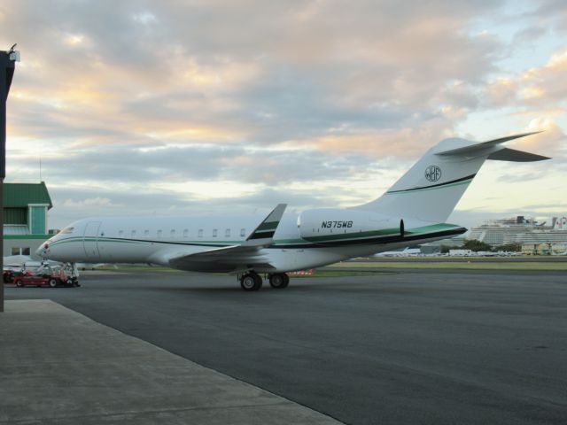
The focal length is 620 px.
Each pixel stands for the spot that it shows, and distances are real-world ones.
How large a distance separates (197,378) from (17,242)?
53.1 meters

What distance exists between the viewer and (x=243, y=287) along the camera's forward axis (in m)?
25.5

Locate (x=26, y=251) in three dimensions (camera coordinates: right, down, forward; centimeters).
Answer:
(-2343, 351, 5672)

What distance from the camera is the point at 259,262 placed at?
81.9 feet

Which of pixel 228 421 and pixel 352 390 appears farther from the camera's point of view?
pixel 352 390

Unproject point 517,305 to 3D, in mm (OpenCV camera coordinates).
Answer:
(6913, 2731, 18375)

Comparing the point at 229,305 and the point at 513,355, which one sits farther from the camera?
the point at 229,305

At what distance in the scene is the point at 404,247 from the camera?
2456 centimetres

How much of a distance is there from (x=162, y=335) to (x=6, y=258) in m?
42.5

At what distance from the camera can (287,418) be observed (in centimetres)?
585

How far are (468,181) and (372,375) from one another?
1764cm

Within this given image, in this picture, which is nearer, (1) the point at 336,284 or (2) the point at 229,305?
(2) the point at 229,305

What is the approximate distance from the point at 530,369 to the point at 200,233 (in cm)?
2044

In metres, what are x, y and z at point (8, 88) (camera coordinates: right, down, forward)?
(-6.80, -3.05, 15.39)

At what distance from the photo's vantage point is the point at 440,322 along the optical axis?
14078 millimetres

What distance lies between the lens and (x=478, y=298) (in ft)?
68.1

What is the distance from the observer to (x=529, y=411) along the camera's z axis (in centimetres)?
618

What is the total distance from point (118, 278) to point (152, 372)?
32.9 m

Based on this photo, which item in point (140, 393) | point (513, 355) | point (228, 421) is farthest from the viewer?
point (513, 355)

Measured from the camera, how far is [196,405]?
630 centimetres

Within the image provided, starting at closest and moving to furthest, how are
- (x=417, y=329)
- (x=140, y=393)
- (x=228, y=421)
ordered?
(x=228, y=421)
(x=140, y=393)
(x=417, y=329)

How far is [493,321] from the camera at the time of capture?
557 inches

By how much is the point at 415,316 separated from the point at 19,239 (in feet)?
160
